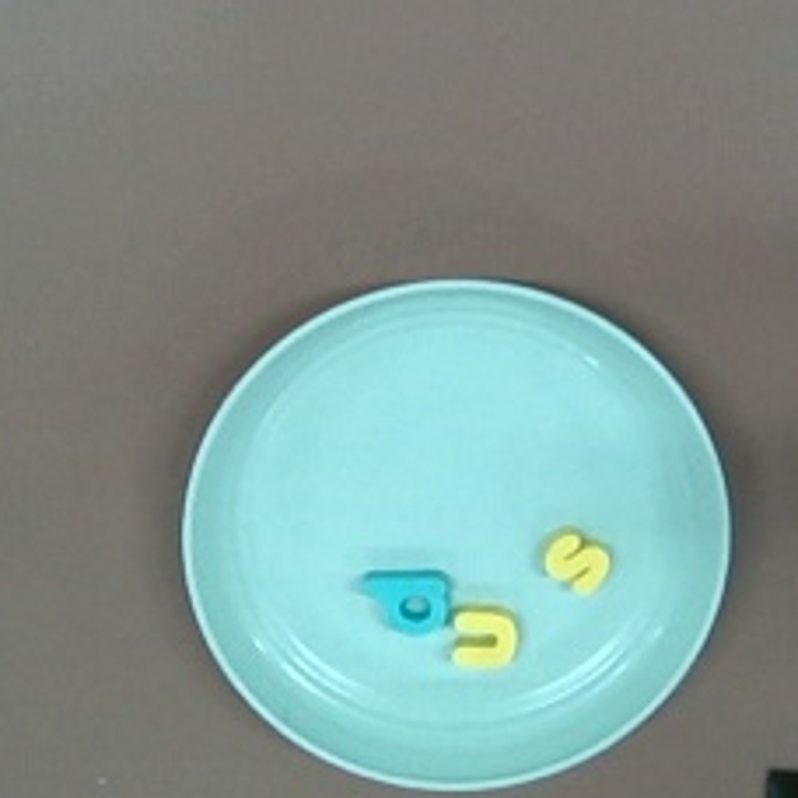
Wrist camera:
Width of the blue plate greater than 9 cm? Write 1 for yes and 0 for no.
1
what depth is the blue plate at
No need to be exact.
It's 50 cm away.
